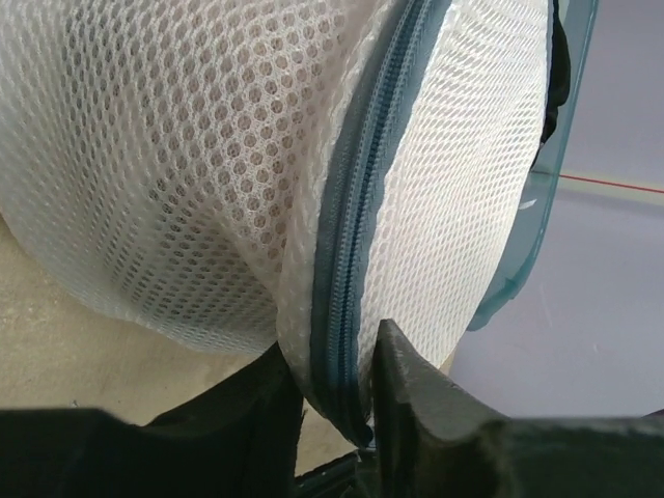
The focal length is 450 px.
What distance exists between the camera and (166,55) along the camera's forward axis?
103mm

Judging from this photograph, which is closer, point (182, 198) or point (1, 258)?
point (182, 198)

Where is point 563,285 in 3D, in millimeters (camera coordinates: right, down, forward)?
(324, 51, 596)

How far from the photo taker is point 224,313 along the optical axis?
13.6cm

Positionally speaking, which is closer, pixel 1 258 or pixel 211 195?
pixel 211 195

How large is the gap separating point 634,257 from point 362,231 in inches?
23.69

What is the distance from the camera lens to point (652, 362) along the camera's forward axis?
1.724ft

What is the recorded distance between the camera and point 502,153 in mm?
161

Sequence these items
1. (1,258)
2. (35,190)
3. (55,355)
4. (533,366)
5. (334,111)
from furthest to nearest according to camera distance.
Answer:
1. (533,366)
2. (55,355)
3. (1,258)
4. (35,190)
5. (334,111)

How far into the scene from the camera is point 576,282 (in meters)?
0.588

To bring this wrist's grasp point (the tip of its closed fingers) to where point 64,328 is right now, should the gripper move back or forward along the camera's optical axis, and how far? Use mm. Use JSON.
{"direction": "forward", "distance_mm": 48}

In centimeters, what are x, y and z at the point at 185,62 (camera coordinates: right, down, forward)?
(-3.2, -4.1, 10.2)

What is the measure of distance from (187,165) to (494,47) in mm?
96

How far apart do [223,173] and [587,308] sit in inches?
23.98

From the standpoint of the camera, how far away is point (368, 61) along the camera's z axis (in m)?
0.092

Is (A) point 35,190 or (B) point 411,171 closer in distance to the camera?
(B) point 411,171

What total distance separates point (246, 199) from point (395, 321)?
0.183ft

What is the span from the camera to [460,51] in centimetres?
11.7

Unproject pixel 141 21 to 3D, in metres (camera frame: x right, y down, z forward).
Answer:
(-0.043, -0.052, 0.105)

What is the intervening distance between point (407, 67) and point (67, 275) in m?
0.135

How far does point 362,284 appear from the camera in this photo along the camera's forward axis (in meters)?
0.104

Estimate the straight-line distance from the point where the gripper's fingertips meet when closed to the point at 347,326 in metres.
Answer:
0.047

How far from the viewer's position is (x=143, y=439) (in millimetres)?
44

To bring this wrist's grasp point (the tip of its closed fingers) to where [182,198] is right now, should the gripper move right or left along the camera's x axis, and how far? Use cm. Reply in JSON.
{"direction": "left", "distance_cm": 4.0}

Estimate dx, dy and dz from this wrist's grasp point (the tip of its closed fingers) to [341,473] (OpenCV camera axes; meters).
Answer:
(0.005, 0.190, 0.279)

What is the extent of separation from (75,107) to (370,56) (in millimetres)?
78

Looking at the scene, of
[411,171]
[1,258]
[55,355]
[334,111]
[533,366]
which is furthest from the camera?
[533,366]
